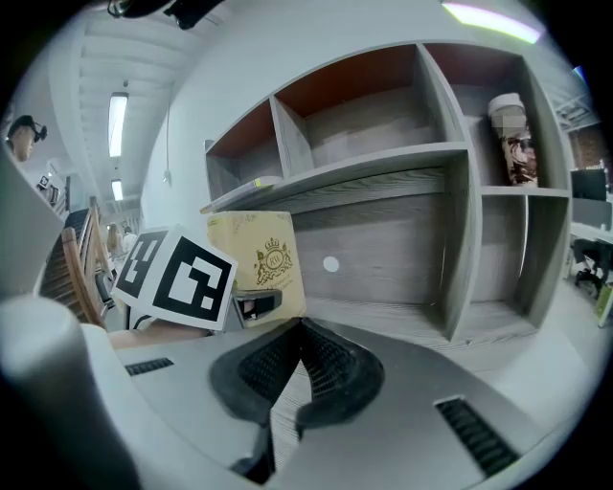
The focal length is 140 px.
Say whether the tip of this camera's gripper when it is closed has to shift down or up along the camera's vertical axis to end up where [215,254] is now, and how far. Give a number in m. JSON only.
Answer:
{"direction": "up", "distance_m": 0.047}

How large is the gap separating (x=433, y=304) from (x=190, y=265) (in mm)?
479

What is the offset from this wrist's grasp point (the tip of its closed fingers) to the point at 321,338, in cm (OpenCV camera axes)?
(1.7, 0.5, -2.5)

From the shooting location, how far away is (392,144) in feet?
0.837

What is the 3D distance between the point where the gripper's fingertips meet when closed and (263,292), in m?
0.085

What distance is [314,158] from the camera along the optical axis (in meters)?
0.350

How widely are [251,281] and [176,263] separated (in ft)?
0.392

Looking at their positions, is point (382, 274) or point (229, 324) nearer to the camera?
point (229, 324)

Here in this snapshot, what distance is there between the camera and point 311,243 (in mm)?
431

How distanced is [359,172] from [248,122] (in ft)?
1.007

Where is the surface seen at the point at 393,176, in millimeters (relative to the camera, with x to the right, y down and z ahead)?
(185, -148, 261)

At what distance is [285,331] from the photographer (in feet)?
0.283

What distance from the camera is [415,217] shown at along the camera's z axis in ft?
0.912

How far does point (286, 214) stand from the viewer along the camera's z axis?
10.68 inches

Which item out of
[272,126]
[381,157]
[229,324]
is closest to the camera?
[229,324]

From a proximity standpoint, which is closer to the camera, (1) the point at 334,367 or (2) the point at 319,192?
(1) the point at 334,367

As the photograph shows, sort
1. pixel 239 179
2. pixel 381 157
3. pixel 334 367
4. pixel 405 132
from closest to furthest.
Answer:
pixel 334 367 < pixel 381 157 < pixel 405 132 < pixel 239 179

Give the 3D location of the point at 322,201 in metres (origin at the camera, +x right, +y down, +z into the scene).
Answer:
(0.043, -0.114, 0.357)

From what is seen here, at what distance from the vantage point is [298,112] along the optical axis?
0.290 metres

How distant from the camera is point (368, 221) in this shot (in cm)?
33.6

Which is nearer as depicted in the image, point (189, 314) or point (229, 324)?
point (189, 314)

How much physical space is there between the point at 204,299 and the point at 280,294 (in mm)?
127

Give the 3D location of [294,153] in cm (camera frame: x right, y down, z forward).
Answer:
(-2.3, -19.7, 27.6)

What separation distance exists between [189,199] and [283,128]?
76.0 cm

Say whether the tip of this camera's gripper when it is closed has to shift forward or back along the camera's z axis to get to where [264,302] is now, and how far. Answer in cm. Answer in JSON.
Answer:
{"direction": "forward", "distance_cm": 6.4}

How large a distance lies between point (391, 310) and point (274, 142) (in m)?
0.584

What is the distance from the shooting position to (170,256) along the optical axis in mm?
74
